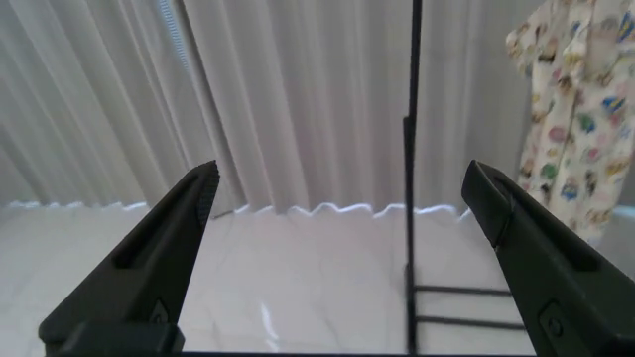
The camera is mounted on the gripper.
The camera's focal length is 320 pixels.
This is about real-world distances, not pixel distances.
The spot at [598, 65] and the spot at [382, 293]: distance? 1.0 metres
Is the spot at [205, 310] less than 3.2 metres out from the lens? yes
Estimate depth: the spot at [236, 27]. 1.4 metres
Compute the depth of the spot at [598, 65] in camera coordinates. 0.7 metres
depth from camera for the spot at [75, 207] 2.2 metres
Estimate depth: the spot at [416, 312]. 1.2 metres
Depth reading at the spot at [463, 336]? 1.1 metres
Estimate the real-world distance between the spot at [463, 336] and the spot at [205, 310]. 1.0 metres
